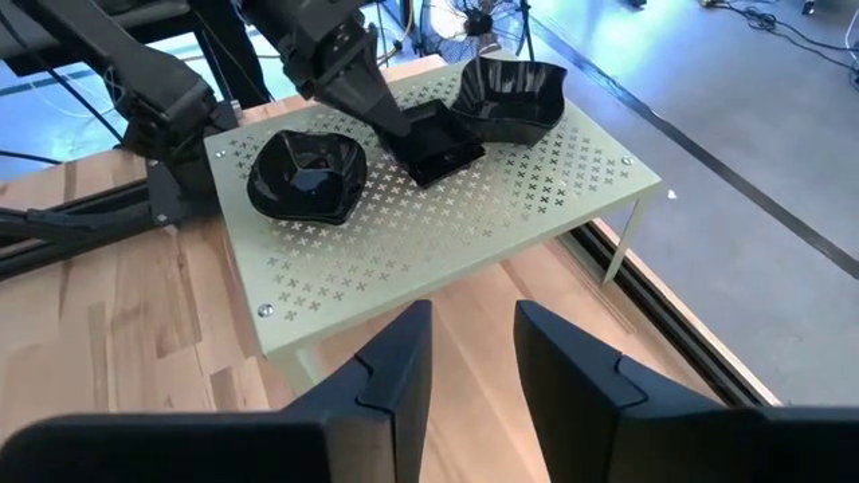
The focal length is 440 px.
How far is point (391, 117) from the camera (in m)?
0.332
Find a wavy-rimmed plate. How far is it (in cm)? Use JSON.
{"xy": [312, 175], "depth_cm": 32.5}
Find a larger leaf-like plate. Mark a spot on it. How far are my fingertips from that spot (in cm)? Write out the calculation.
Where the fingertips would meet: at (480, 316), depth ≈ 10.9 cm
Larger leaf-like plate: at (512, 93), depth ≈ 38.2 cm
Forward = object depth - fingertip depth = 38.2 - 10.9 = 27.3 cm
Right of the fingertips ≈ 5.4 cm
Down from the fingertips ≈ -15.0 cm
Total distance = √(forward² + right² + down²) = √(27.3² + 5.4² + (-15.0)²) = 31.6 cm
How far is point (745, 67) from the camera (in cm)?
226.4
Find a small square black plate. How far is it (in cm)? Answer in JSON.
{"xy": [438, 142], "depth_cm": 34.9}
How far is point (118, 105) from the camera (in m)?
0.416
